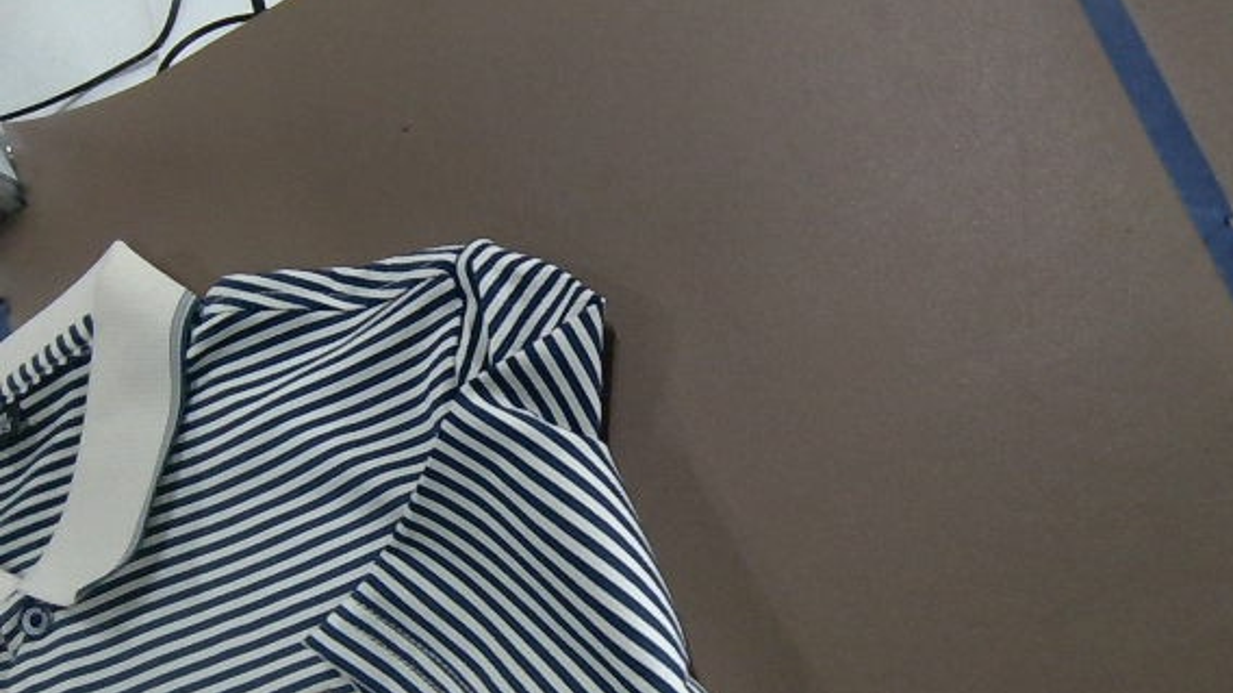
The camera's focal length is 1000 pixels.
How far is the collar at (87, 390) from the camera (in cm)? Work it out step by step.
Physical span ~ 12.8 cm
Opposite edges: (60, 604), (106, 250)
Apparent span = sqrt((106 - 60)**2 + (604 - 250)**2) = 357 px
Depth = focal length * physical span / apparent span = 1000 * 12.8 / 357 = 35.9 cm
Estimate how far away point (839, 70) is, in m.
0.306
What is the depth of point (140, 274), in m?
0.355
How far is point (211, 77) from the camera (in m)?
0.381
